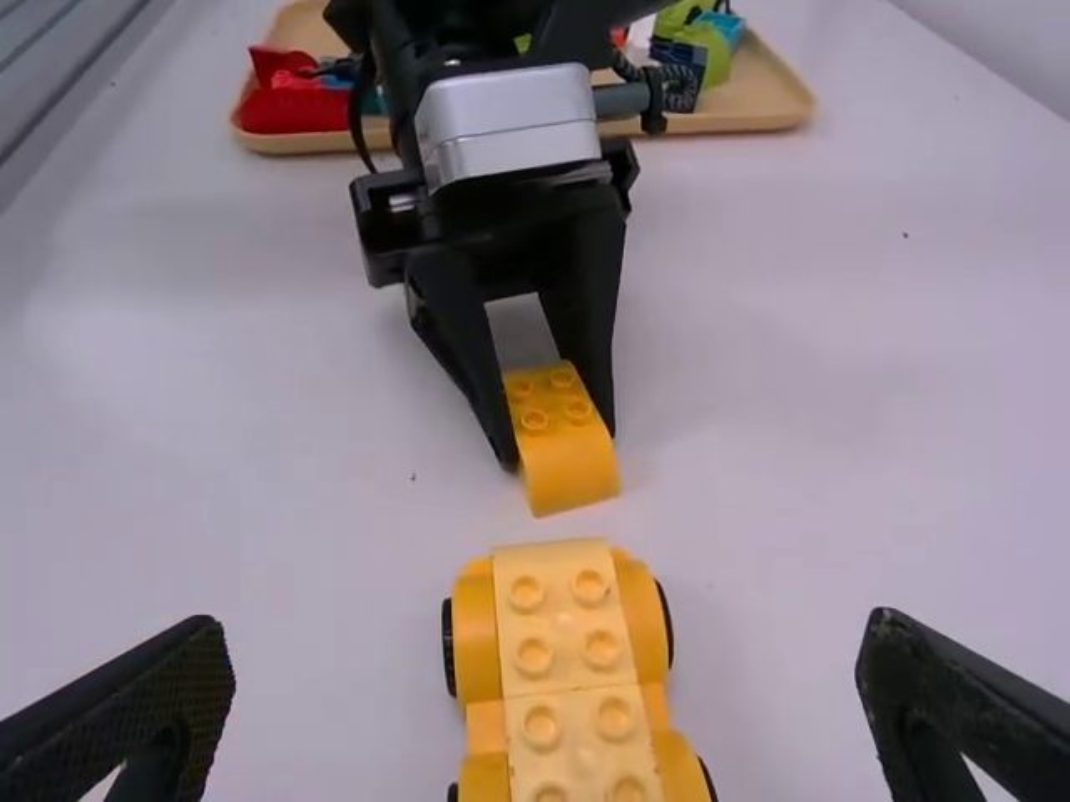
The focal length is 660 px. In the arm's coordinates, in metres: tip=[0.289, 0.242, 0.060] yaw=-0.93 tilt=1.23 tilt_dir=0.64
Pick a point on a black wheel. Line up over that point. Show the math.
Black wheel: pixel (447, 602)
Going straight down, the gripper lands at: (537, 769)
Gap right in the picture: about -0.025 m
Gap up in the picture: about 0.046 m
Picture right, in the arm's axes = (cos(yaw), sin(yaw)) = (cos(-0.93), sin(-0.93)) = (0.598, -0.802)
Picture up, in the arm's axes = (-sin(yaw), cos(yaw)) = (0.802, 0.598)
Move = gap right * picture right + gap up * picture up = -0.025 * (0.598, -0.802) + 0.046 * (0.802, 0.598) = (0.022, 0.048) m
New position = tip + move = (0.289, 0.242) + (0.022, 0.048) = (0.311, 0.290) m
Length of the move = sqrt(0.022^2 + 0.048^2) = 0.053 m
Lined up before moving (within 0.02 m)? 0.053 >= 0.02, so no
